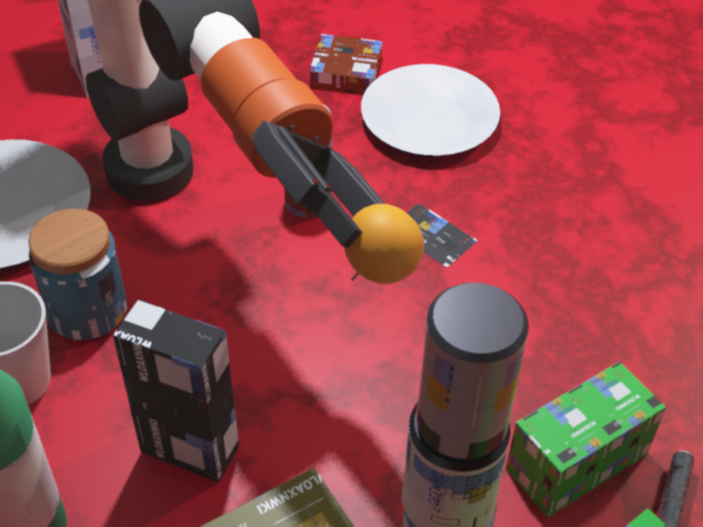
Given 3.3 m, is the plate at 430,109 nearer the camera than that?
Yes
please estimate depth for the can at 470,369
About 0.70 m
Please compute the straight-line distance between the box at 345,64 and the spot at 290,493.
About 0.63 m
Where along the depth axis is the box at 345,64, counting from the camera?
About 1.38 m
